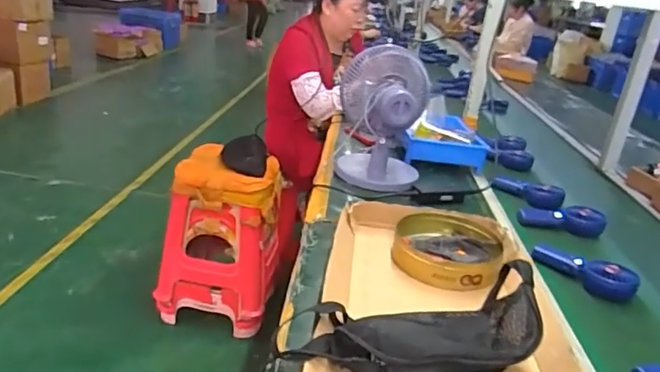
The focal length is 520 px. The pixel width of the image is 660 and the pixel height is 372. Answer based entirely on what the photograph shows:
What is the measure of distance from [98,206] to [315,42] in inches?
50.90

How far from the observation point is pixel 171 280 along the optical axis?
1684 millimetres

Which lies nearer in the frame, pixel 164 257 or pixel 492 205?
pixel 492 205

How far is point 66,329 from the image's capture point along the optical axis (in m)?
1.645

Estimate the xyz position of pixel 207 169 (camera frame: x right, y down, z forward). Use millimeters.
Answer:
(-377, -50, 1606)

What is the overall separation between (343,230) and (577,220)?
1.741 ft

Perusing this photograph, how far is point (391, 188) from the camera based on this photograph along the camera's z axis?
118.6 cm

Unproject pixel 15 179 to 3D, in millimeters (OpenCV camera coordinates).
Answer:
(-1498, -31, 2468)

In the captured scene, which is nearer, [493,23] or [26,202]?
[493,23]

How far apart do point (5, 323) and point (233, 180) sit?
85.0cm

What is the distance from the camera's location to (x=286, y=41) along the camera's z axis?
178.0 centimetres

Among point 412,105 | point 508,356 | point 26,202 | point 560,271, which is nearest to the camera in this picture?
point 508,356

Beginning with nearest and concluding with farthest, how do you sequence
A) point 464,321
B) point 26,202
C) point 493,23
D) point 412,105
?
point 464,321 → point 412,105 → point 493,23 → point 26,202

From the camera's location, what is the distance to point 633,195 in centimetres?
137.9

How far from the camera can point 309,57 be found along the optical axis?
5.878 feet

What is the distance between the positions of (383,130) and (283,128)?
71.2 cm

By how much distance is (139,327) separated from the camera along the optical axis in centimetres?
169.5

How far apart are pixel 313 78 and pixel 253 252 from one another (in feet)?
2.002

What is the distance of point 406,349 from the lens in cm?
59.1

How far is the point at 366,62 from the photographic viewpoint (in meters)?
1.702

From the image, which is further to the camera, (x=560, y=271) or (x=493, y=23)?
(x=493, y=23)

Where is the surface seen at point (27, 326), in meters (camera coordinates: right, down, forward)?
(-0.951, 0.440, 1.629)

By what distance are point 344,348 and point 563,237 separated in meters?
0.681
